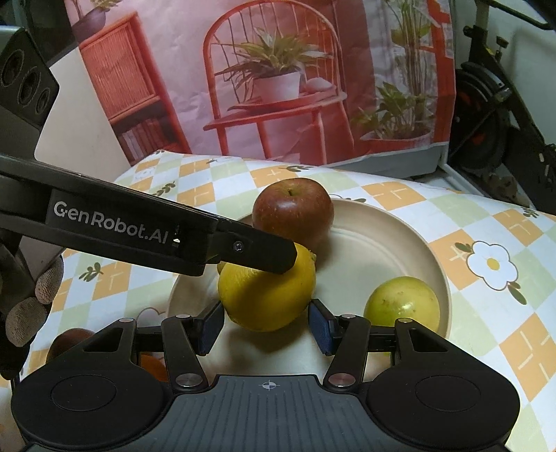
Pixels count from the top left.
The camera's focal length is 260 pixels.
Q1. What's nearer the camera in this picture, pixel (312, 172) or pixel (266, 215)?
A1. pixel (266, 215)

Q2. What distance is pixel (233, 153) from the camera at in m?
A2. 0.801

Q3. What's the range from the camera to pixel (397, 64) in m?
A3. 0.639

